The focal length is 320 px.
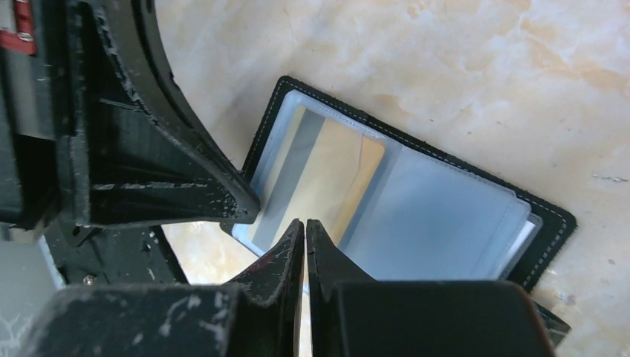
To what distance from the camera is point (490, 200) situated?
0.14 meters

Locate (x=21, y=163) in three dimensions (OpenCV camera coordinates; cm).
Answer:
(-10.1, -0.6, 11.0)

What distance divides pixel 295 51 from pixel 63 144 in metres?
0.12

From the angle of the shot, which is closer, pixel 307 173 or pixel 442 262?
pixel 442 262

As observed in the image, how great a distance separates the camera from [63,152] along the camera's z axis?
0.12 m

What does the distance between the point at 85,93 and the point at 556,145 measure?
185 mm

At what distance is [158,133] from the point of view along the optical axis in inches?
5.35

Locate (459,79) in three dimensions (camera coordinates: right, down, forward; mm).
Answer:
(69, -48, 152)

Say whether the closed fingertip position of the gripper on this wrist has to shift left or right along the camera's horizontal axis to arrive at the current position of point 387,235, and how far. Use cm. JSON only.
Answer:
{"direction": "right", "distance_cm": 4.0}

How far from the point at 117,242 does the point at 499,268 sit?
10.29 inches

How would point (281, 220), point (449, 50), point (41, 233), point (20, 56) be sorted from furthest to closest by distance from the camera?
point (281, 220) > point (449, 50) > point (41, 233) > point (20, 56)

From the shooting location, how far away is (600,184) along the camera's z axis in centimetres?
13.1

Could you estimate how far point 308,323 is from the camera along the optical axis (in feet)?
0.61

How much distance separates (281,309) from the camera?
66 mm

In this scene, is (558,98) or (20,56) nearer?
(20,56)

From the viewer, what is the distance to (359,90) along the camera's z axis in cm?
17.2

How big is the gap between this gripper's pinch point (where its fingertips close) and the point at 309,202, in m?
0.03

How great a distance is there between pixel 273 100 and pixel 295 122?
23mm

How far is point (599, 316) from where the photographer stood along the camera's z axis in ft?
0.43

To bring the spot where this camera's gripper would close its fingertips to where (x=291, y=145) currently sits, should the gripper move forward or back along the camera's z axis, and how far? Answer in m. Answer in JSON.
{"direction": "forward", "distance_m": 0.029}

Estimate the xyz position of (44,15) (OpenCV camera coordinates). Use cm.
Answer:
(-7.5, -4.6, 8.8)

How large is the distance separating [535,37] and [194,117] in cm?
15.9

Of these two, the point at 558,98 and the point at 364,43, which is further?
the point at 364,43

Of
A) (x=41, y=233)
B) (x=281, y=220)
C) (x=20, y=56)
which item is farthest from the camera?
(x=281, y=220)

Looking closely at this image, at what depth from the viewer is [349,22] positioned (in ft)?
0.57

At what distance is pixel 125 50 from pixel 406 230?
136 millimetres

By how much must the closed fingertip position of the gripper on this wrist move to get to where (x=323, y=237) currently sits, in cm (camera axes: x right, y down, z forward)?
(0.7, 0.0, -3.2)
